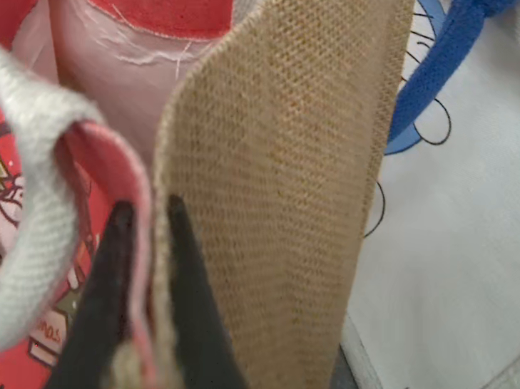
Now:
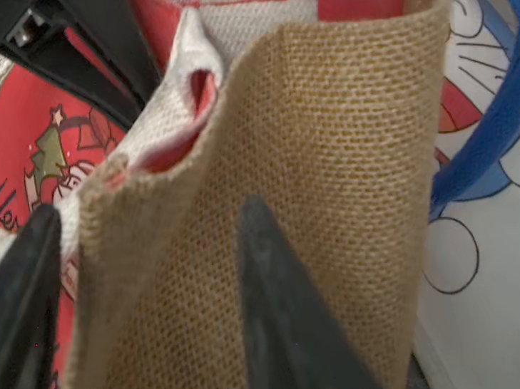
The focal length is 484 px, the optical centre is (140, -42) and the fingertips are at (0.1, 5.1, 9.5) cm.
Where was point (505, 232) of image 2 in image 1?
[412, 183]
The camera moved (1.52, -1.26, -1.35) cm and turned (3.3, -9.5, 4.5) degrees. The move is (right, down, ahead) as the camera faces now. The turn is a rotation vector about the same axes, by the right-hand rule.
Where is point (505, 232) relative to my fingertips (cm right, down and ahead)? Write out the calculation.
In image 1: (412, 183)
Lens distortion: small
Without the rotation = (412, 183) rotated by (-3.3, 9.5, -4.5) degrees = (562, 220)
Shift in x = 562 - 505 = 57 px
Pixels from centre = 562 - 140 = 422 px
Depth = (focal length · move right - pixels from centre · move ahead) / shift = (484 · 1.52 - 422 · (-1.35)) / 57 = (735.68 - (-569.7)) / 57 = 1305.38 / 57 = 22.9 cm
Right of the camera ≈ 17.3 cm
Down from the camera ≈ 12.1 cm
Offset = (right, down, depth) - fingertips = (17.3, 12.1, 22.9) - (0.1, 5.1, 9.5) = (17.2, 7.0, 13.4) cm
If I closed now, would that point be between the fingertips? no
